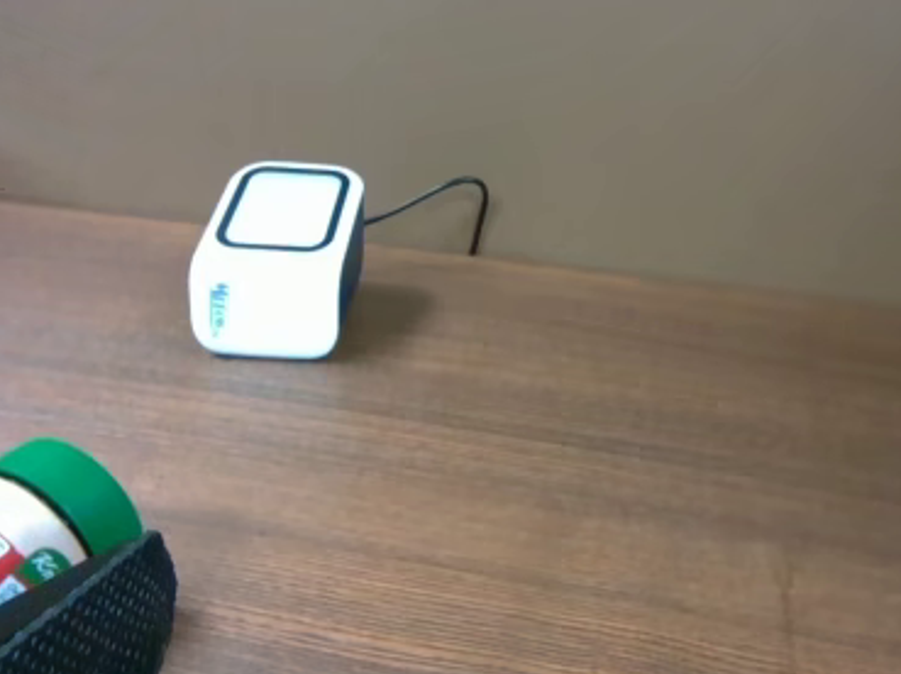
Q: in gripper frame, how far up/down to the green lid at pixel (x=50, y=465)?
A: Down: 106 mm
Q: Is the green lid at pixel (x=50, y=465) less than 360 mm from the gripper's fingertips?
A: Yes
